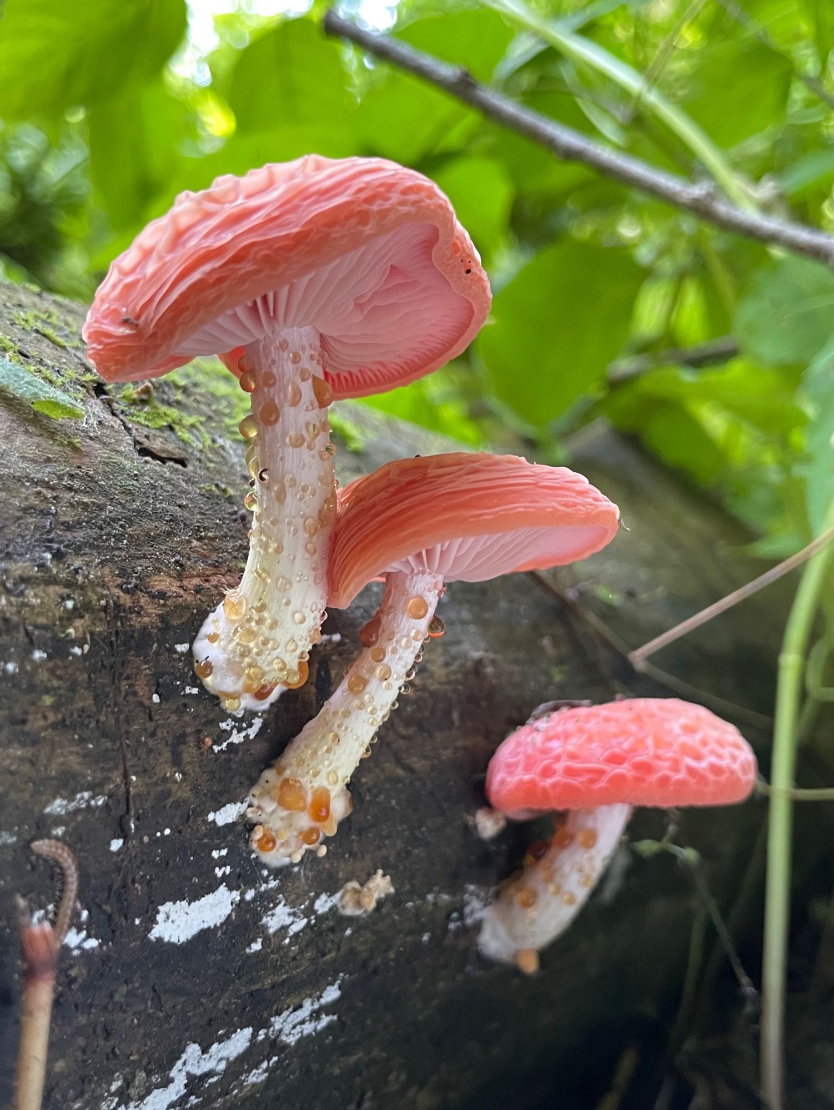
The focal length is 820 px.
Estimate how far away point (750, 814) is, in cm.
16.5
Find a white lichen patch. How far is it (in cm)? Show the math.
Pixel: (193, 916)
Edge pixels: (149, 934), (239, 894)
Size in the image = √((239 - 149)² + (934 - 894)²) = 98 px
Real size ≈ 1.1 cm
Depth = focal length × real size / size in the image = 820 × 1.1 / 98 = 9.2 cm
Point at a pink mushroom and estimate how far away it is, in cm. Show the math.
Pixel: (293, 349)
Edge pixels: (235, 705), (324, 159)
Size in the image = √((324 - 235)² + (705 - 159)²) = 553 px
Real size ≈ 5.9 cm
Depth = focal length × real size / size in the image = 820 × 5.9 / 553 = 8.7 cm
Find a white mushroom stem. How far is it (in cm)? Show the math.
Pixel: (280, 527)
Edge pixels: (253, 707), (303, 327)
Size in the image = √((303 - 253)² + (707 - 327)²) = 383 px
Real size ≈ 4.4 cm
Depth = focal length × real size / size in the image = 820 × 4.4 / 383 = 9.4 cm
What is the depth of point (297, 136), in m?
0.170
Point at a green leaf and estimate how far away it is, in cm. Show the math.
Pixel: (559, 326)
Edge pixels: (508, 404), (611, 248)
Size in the image = √((611 - 508)² + (404 - 248)²) = 187 px
Real size ≈ 4.6 cm
Depth = focal length × real size / size in the image = 820 × 4.6 / 187 = 20.2 cm
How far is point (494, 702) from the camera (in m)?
0.129
